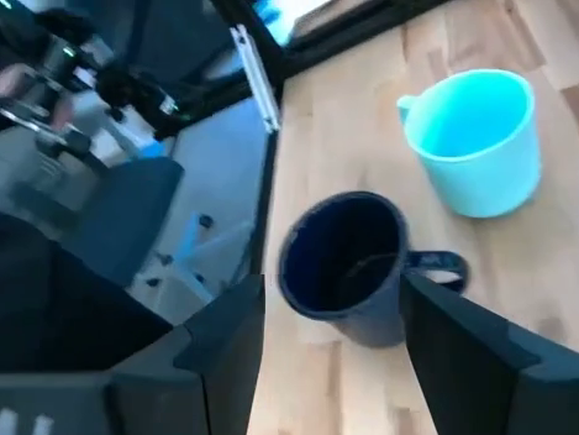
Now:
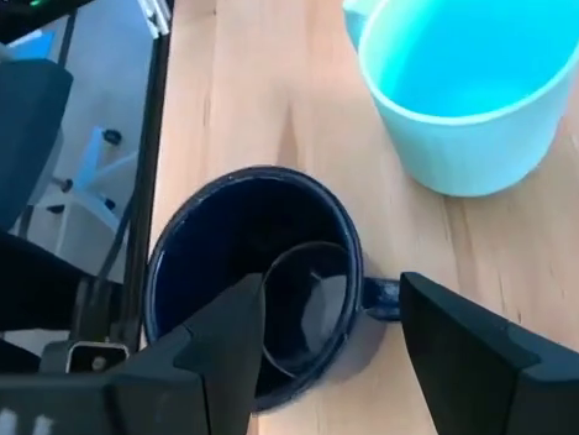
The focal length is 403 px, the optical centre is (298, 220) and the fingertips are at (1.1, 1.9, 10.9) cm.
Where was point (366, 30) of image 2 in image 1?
[408, 115]
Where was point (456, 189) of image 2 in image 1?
[476, 212]
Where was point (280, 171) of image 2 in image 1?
[366, 193]
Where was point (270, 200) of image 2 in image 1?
[356, 220]
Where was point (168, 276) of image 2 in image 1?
[288, 279]
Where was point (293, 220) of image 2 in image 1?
[370, 235]
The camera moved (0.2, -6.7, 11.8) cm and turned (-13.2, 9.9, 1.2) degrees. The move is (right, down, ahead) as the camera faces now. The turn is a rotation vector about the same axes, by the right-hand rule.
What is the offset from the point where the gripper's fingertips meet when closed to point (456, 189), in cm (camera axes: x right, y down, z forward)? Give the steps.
Same point in image 1: (476, 212)
Lens distortion: small
Corrected for the turn = (476, 212) rotated by (13.2, -9.9, -1.2) degrees = (401, 117)
Shift in y = 117 − 189 = -72 px
Pixels from centre = 117 − 220 = -103 px
Depth = (focal length × move down − pixels from centre × move ahead) ÷ shift = (403 × (-6.7) − (-103) × 11.8) ÷ (-72) = (-2700.1 − (-1215.4)) ÷ (-72) = -1484.7 ÷ (-72) = 20.6 cm
Right of the camera = (x − centre x) × depth ÷ focal length = (456 − 298) × 20.6 ÷ 403 = 8.1 cm
Down from the camera = (y − centre y) × depth ÷ focal length = (189 − 220) × 20.6 ÷ 403 = -1.6 cm
Offset = (right, down, depth) − fingertips = (8.1, -1.6, 20.6) − (1.1, 1.9, 10.9) = (7.0, -3.5, 9.7) cm
Between the fingers? no
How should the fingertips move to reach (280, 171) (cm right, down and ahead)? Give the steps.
Same point in image 1: (366, 193)
Lens distortion: small
Corrected for the turn = (366, 193) rotated by (13.2, -9.9, -1.2) degrees = (295, 97)
Shift in y = 97 − 171 = -74 px
Pixels from centre = 97 − 220 = -123 px
Depth = (focal length × move down − pixels from centre × move ahead) ÷ shift = (403 × (-6.7) − (-123) × 11.8) ÷ (-74) = (-2700.1 − (-1451.4)) ÷ (-74) = -1248.7 ÷ (-74) = 16.9 cm
Right of the camera = (x − centre x) × depth ÷ focal length = (280 − 298) × 16.9 ÷ 403 = -0.8 cm
Down from the camera = (y − centre y) × depth ÷ focal length = (171 − 220) × 16.9 ÷ 403 = -2.1 cm
Offset = (right, down, depth) − fingertips = (-0.8, -2.1, 16.9) − (1.1, 1.9, 10.9) = (-1.9, -4.0, 6.0) cm
Between the fingers? no
